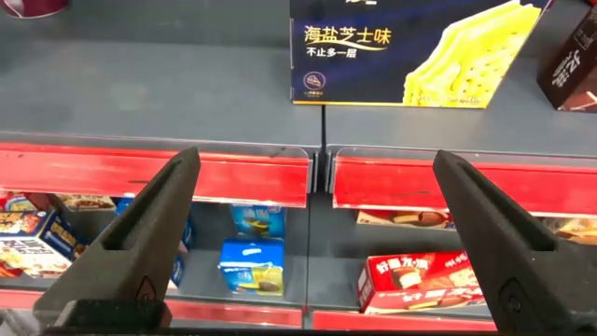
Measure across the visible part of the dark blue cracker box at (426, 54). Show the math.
True span ≈ 16.4 cm
Edges: (290, 54), (517, 54)
Apparent span = 517 - 290 = 227 px
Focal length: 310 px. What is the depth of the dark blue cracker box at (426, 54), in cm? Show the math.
Distance = focal length * true span / apparent span = 310 * 16.4 / 227 = 22.4 cm
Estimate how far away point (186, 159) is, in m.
0.109
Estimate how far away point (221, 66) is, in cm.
29.5
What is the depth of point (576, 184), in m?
0.226
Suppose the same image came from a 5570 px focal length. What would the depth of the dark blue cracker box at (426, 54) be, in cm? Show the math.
Distance = focal length * true span / apparent span = 5570 * 16.4 / 227 = 402.4 cm
